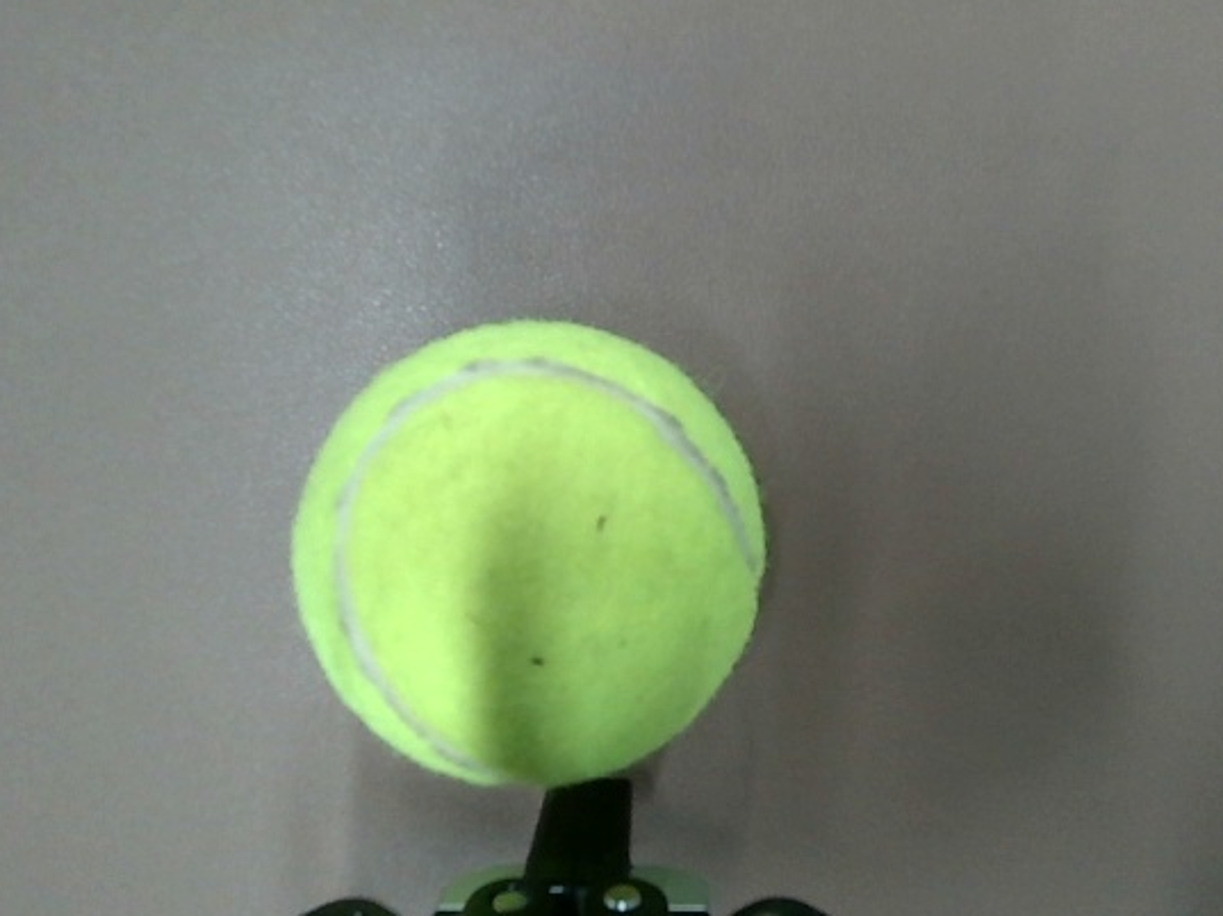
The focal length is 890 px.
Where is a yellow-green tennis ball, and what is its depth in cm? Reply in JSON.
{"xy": [531, 543], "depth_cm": 10.2}
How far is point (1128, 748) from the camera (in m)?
0.16
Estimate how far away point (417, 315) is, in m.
0.15
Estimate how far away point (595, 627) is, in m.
0.10
